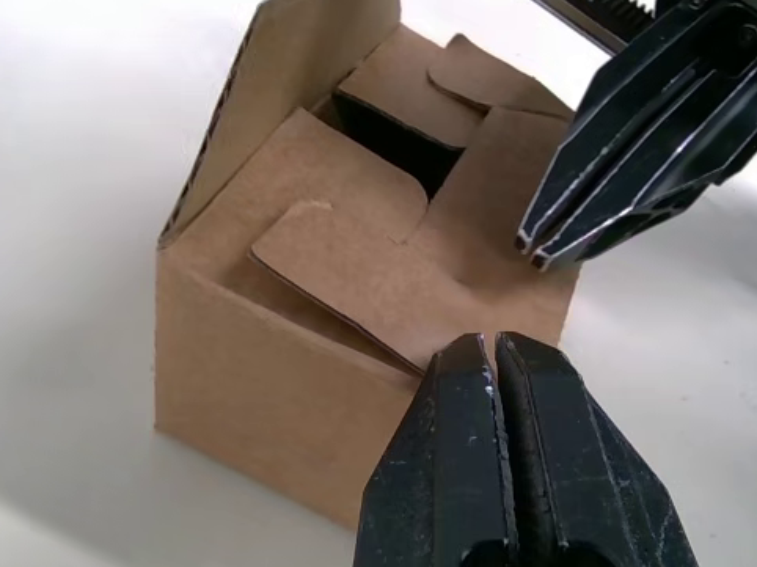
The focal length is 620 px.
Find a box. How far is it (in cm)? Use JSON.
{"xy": [335, 241], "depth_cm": 10.4}
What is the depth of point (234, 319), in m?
0.10
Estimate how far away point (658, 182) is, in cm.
10.8
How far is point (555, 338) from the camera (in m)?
0.11
